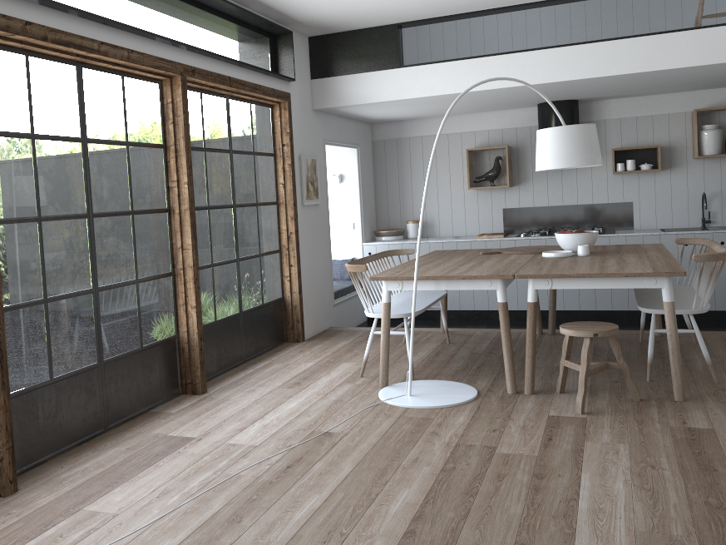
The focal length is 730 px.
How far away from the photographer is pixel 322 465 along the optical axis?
3.60 metres

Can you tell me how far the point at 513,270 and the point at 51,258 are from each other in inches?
111

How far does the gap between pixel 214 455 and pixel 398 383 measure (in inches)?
63.5

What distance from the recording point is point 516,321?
799cm

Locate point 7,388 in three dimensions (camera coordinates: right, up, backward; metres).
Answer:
(-1.65, -0.54, -3.33)

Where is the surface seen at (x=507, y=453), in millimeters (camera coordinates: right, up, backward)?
(698, -872, -3684)

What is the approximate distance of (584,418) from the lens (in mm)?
4181

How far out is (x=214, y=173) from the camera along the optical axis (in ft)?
18.0

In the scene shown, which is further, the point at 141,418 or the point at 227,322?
the point at 227,322

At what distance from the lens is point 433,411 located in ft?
14.5

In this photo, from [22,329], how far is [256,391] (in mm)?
1802

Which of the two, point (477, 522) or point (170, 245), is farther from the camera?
point (170, 245)

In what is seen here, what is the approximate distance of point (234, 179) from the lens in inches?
227

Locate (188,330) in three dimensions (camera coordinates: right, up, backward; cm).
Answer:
(-119, -40, -497)

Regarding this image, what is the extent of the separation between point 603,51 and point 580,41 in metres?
0.23

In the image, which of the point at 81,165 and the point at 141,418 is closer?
the point at 81,165

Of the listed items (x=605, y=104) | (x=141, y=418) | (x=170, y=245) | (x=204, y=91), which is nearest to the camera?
(x=141, y=418)

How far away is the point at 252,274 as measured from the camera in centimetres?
608

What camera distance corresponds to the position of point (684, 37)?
19.7 ft

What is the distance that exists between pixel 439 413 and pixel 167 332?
1869 mm

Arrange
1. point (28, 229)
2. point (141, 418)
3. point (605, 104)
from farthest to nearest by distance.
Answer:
point (605, 104) > point (141, 418) > point (28, 229)

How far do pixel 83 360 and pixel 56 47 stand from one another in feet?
5.65

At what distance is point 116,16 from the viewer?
4.31 metres
